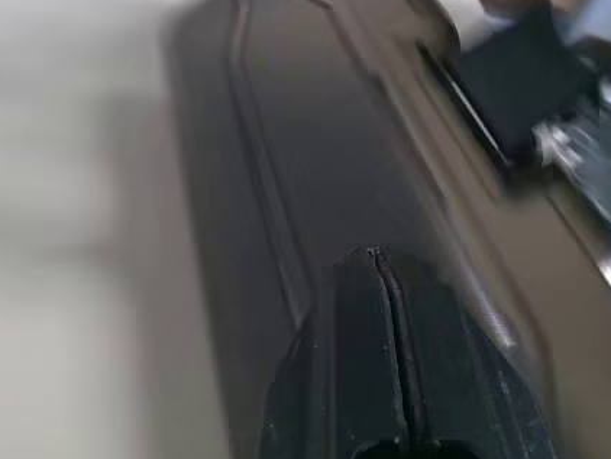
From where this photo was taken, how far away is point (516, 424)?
2.4 in
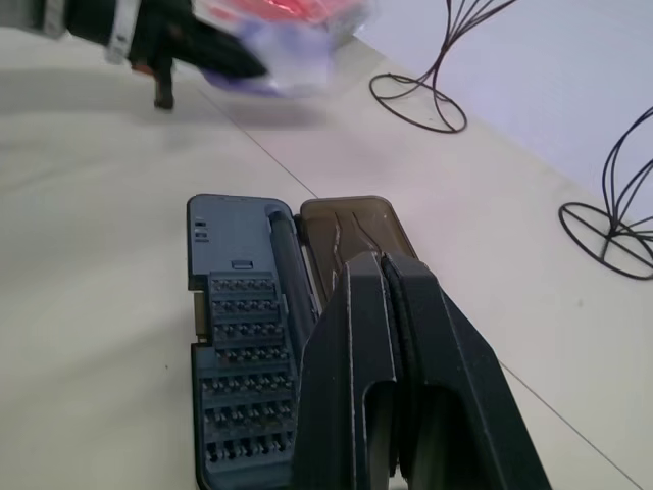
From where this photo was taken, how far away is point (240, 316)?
9.9 in
